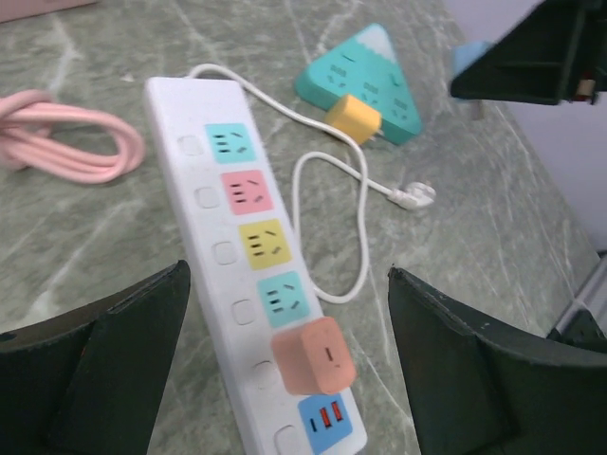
Say the robot moves its gripper 9 cm forward in the direction it's pointing. Would the fingertips end up past where they'd be level with the white power strip? Yes.
If the white power strip were slid to the plug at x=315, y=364, which way would it move in the image, down or up? down
Looking across the image horizontally, which side of the gripper fingers is the white power strip on? left
Which sideways direction should the gripper take to stay clear of the plug? left
